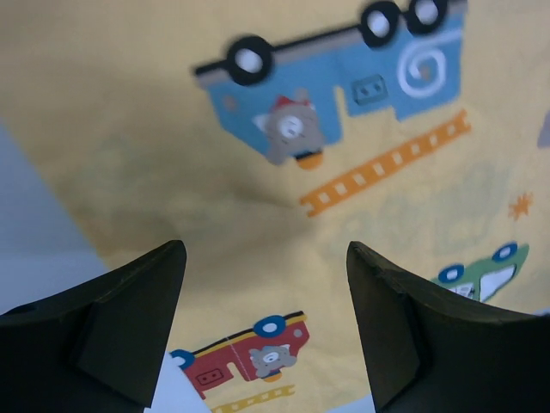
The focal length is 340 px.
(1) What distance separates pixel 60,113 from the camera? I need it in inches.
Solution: About 4.6 inches.
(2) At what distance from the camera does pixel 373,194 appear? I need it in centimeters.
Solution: Roughly 17.3 centimeters from the viewpoint.
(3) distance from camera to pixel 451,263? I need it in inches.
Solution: It's about 8.6 inches away.
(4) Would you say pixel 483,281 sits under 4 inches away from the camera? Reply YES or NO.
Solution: NO.
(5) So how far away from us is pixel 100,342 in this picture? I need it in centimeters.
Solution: Maybe 8.0 centimeters.
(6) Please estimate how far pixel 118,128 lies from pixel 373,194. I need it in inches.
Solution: roughly 4.8 inches
